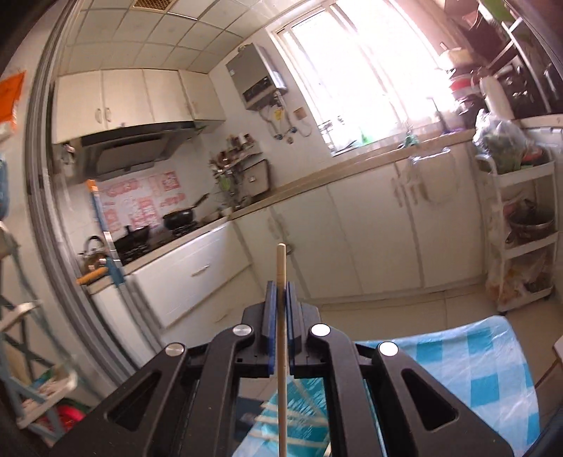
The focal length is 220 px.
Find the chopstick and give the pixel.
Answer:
[282, 352]

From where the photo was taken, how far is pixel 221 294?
1.281 metres

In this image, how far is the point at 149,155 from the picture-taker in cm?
139.2

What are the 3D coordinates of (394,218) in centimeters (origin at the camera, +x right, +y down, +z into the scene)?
(52.5, -8.3, 91.1)

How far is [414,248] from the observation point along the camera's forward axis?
2.964 ft

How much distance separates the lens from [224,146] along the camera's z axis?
1.852m

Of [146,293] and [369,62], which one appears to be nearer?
[146,293]

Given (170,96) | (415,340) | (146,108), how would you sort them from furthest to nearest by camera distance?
(170,96) → (146,108) → (415,340)

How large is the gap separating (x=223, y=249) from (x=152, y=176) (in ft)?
3.126

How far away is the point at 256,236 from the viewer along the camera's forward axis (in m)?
1.394

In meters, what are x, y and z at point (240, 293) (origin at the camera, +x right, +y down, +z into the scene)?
(-0.275, 0.388, 1.411)

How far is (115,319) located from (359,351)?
3.643 ft

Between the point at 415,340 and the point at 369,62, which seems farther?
the point at 369,62

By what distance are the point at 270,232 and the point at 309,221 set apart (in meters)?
0.284

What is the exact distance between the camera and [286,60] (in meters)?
1.310

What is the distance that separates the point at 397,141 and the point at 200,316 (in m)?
1.676

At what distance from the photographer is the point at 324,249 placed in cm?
118.0

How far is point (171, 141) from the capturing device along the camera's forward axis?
4.546 feet
